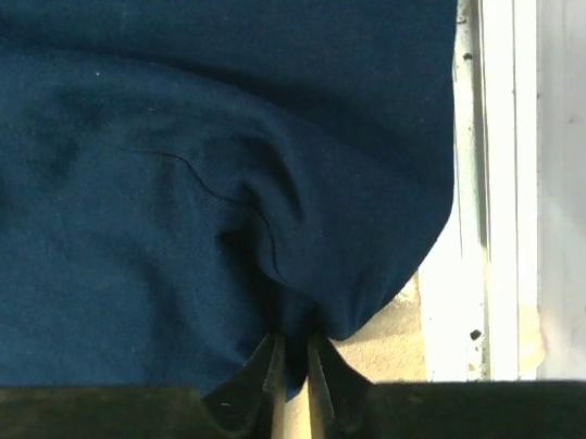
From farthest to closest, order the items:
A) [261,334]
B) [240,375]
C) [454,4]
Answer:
1. [261,334]
2. [454,4]
3. [240,375]

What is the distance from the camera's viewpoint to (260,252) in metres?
0.140

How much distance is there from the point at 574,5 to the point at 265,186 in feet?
0.361

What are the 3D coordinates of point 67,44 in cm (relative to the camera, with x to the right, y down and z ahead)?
(-5.9, -4.6, 12.3)

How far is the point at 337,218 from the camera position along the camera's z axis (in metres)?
0.135

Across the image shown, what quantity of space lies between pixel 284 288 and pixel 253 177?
0.036 metres

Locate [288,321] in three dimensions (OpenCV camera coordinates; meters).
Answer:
(-0.001, 0.032, 0.147)

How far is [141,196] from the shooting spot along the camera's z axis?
140 millimetres

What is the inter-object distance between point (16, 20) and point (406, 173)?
0.112 meters

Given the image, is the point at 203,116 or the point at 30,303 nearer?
the point at 203,116

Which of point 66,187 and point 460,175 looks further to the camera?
point 460,175

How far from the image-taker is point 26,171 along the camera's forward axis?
135 millimetres

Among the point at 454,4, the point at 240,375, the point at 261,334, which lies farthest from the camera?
the point at 261,334

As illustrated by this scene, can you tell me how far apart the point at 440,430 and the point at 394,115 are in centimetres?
10.8

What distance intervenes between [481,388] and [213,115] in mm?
108

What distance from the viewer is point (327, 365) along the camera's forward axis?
0.104 meters

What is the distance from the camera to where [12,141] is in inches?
5.15

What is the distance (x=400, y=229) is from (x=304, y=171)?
3.5cm

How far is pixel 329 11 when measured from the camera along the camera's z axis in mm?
122

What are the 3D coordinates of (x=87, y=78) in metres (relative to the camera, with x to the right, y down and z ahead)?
(-0.052, -0.036, 0.121)

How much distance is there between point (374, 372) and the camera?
16.2 cm

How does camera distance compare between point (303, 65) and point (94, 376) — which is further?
point (94, 376)

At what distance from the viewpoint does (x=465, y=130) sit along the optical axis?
0.156m
